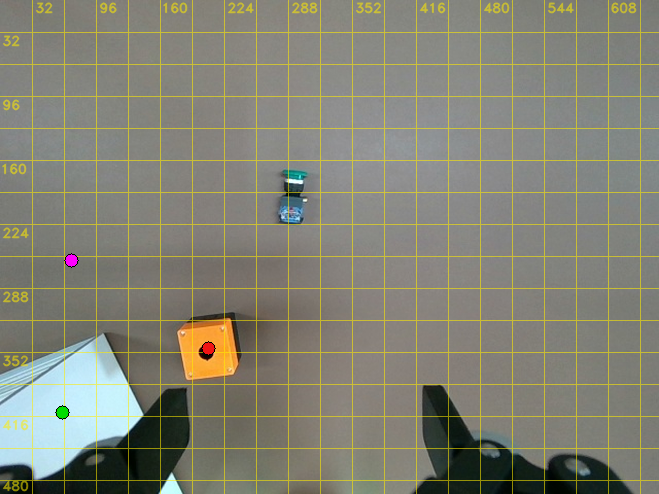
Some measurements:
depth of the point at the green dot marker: 0.486 m
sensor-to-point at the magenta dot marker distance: 0.615 m
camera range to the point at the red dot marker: 0.593 m
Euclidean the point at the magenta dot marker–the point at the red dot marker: 0.257 m
